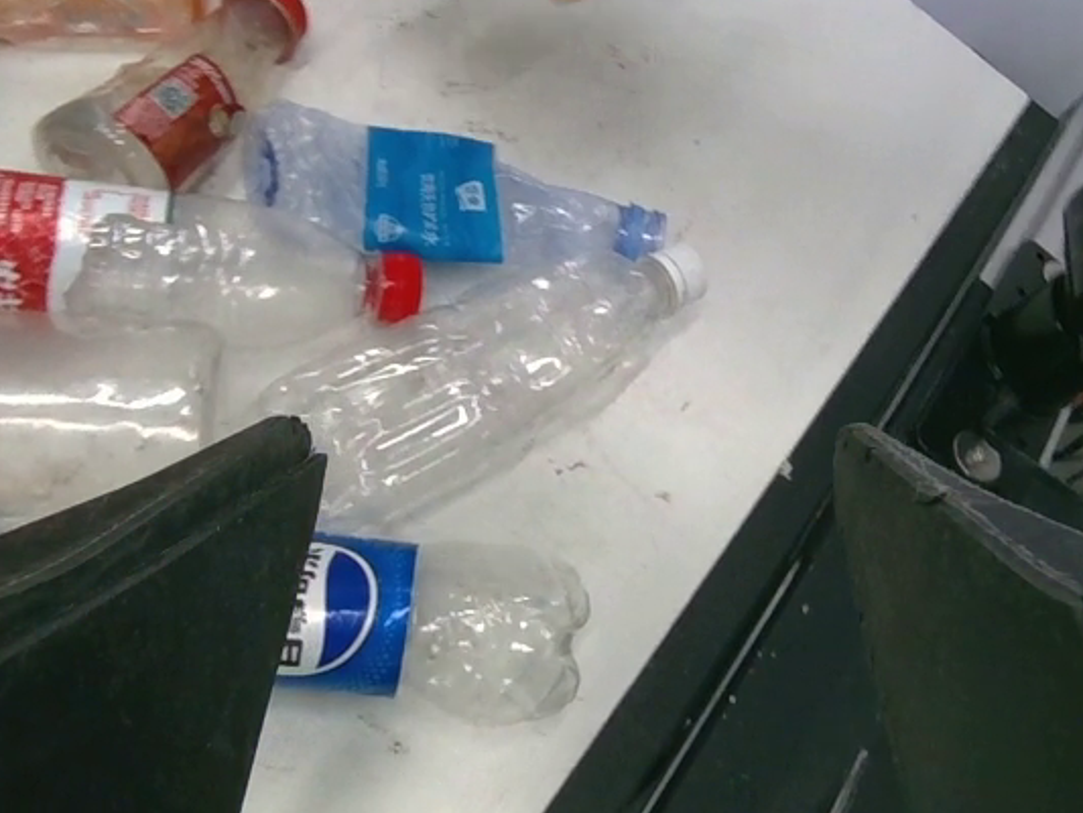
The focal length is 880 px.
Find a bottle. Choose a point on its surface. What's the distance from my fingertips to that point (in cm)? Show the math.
Where the fingertips would meet: pixel (570, 438), depth ~ 14.9 cm
Bottle: pixel (141, 133), depth ~ 34.7 cm
Ahead = object depth - fingertip depth = 34.7 - 14.9 = 19.8 cm
Right of the fingertips ~ -17.7 cm
Down from the fingertips ~ -9.8 cm
Straight-line distance = sqrt(ahead**2 + right**2 + down**2) = sqrt(19.8**2 + (-17.7)**2 + (-9.8)**2) = 28.3 cm
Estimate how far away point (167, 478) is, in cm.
11.0
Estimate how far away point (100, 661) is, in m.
0.086
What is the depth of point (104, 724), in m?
0.087
